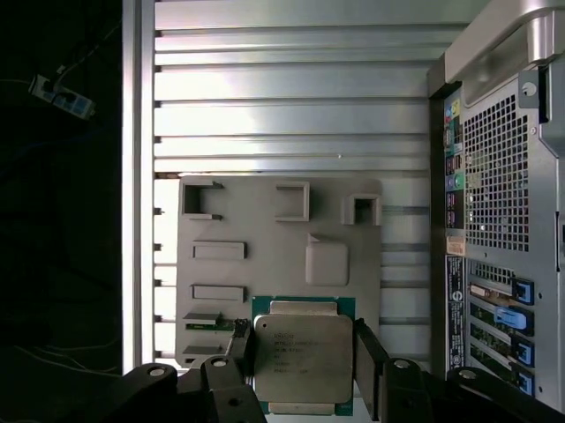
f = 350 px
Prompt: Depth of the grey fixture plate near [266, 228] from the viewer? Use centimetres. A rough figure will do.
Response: 37 cm.

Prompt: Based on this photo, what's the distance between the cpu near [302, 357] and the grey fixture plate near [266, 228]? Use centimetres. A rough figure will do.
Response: 23 cm.

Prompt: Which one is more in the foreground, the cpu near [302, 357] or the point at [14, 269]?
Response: The cpu near [302, 357].

